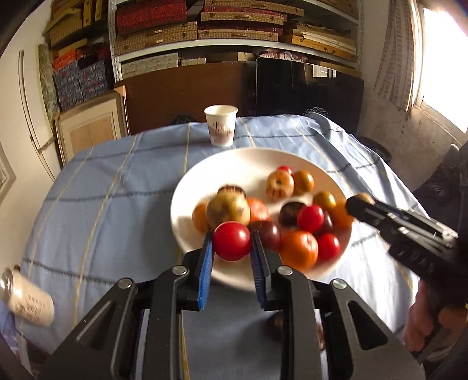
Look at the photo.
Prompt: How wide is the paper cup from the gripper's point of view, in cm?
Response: 5.9 centimetres

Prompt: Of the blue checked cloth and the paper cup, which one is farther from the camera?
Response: The paper cup

